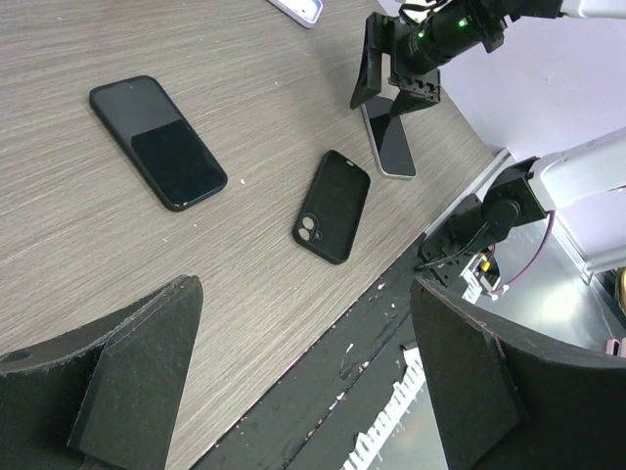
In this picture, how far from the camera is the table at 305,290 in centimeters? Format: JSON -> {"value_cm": 42.5}
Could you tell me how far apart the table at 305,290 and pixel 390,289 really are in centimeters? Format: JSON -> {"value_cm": 12.4}
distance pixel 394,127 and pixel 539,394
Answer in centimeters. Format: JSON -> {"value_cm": 58.4}
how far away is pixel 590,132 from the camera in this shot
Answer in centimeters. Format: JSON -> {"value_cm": 67.4}
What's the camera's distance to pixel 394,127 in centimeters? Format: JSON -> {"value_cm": 60.8}
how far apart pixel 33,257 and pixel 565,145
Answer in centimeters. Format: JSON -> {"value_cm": 82.6}
